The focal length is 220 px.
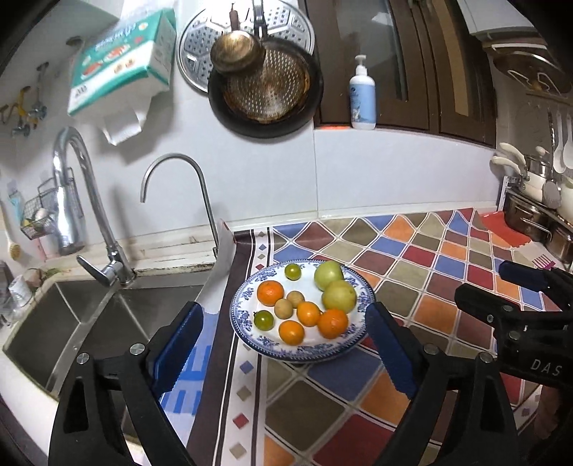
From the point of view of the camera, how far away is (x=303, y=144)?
436 millimetres

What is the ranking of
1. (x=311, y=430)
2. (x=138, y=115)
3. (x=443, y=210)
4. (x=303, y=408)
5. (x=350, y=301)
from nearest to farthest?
(x=311, y=430)
(x=303, y=408)
(x=350, y=301)
(x=138, y=115)
(x=443, y=210)

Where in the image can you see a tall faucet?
[62,203]

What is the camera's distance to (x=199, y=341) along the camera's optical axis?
0.29 meters

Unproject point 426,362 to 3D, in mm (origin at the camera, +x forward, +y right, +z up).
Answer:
(60, 52, -44)

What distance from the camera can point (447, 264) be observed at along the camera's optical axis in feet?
1.22

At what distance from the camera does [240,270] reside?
16.90 inches

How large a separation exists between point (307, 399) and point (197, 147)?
0.49 meters

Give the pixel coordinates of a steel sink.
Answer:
(53, 322)

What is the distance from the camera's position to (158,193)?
1.501 ft

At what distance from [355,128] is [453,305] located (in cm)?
42.2

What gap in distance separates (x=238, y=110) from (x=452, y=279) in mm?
519

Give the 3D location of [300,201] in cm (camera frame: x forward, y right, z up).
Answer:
(50.0, 3.7, 9.6)

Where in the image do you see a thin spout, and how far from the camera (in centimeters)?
(172,156), 30.3 centimeters

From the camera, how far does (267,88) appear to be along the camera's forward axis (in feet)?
1.10

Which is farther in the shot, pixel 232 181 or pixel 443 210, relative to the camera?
pixel 443 210

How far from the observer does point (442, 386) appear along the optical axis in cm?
4.6

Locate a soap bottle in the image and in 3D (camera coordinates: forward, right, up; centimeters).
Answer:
(364,95), at (38.9, 17.9, 33.3)

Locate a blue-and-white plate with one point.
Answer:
(243,298)

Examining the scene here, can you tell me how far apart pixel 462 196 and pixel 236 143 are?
0.68m

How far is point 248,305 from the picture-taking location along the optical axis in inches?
13.04

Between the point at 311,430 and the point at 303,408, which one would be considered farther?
the point at 303,408
